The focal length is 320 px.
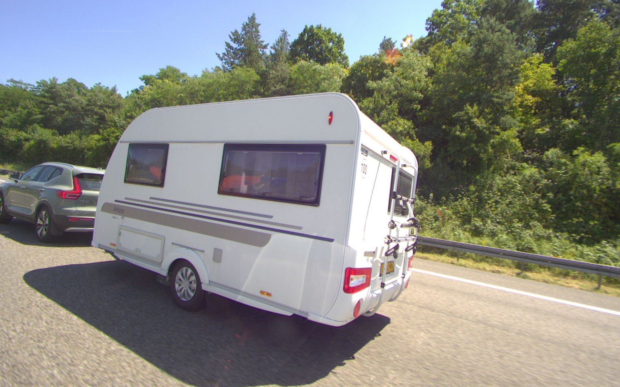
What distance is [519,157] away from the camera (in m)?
19.1

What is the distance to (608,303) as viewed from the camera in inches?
303

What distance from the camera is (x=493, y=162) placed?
722 inches

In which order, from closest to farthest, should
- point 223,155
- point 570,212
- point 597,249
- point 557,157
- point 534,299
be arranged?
point 223,155 → point 534,299 → point 597,249 → point 570,212 → point 557,157

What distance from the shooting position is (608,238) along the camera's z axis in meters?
13.1

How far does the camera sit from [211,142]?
12.6 ft

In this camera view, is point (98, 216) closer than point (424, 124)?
No

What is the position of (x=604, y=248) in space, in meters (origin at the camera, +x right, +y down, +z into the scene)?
(11.16, 1.70, 12.13)

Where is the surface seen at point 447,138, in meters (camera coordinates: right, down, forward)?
(1.05, -0.47, 2.47)

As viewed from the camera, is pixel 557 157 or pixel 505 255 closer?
pixel 505 255

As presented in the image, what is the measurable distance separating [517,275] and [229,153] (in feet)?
34.7

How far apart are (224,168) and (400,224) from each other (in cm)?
211

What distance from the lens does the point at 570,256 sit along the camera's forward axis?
1175 centimetres

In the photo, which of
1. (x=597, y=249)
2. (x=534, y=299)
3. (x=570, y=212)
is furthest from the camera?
(x=570, y=212)

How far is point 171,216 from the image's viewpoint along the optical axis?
160 inches

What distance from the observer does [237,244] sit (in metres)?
3.48

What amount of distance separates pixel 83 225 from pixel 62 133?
50.5 m

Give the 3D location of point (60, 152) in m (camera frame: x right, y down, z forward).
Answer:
(-31.65, -6.03, 40.17)

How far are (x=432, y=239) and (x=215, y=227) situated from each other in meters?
2.30

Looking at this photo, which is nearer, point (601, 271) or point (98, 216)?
point (98, 216)

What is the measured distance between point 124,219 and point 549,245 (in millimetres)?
14484

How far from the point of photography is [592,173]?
13921 mm

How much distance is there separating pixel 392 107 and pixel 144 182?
352 cm
